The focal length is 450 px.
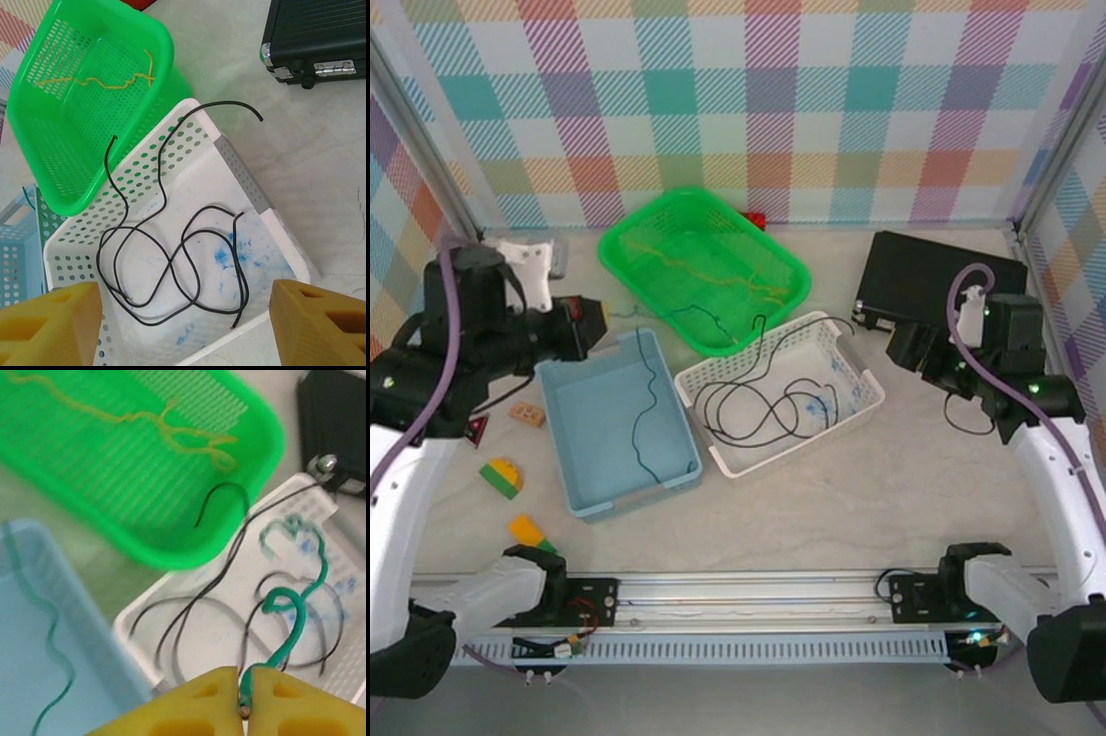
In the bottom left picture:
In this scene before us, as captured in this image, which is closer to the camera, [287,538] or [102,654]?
[102,654]

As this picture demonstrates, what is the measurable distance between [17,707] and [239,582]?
25.8cm

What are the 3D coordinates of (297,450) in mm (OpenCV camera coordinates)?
(172, -153, 650)

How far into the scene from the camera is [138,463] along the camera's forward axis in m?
0.55

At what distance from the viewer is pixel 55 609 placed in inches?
17.74

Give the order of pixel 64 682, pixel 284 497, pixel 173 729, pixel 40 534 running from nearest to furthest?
pixel 173 729, pixel 40 534, pixel 64 682, pixel 284 497

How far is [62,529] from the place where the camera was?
1.605 ft

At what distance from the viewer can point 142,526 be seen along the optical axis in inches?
20.30

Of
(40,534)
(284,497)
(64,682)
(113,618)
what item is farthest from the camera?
(284,497)

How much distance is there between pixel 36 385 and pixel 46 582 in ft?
0.81

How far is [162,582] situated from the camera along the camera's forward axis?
16.27 inches

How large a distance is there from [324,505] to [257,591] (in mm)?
129

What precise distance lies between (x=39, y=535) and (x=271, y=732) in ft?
1.17

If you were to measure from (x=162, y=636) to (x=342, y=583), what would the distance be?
24.5 cm

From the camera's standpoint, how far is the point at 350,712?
71 mm

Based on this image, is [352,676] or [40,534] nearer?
[40,534]

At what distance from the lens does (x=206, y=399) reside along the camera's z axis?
0.55 meters

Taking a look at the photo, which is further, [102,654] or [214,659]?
[214,659]

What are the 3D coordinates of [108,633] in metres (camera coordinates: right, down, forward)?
(-0.058, 0.065, 0.380)

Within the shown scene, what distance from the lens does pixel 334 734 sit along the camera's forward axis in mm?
70

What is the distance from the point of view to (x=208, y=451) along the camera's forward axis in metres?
0.55

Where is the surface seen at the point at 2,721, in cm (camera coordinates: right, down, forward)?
(-14.9, 14.0, 40.5)

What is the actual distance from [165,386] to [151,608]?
0.28 m
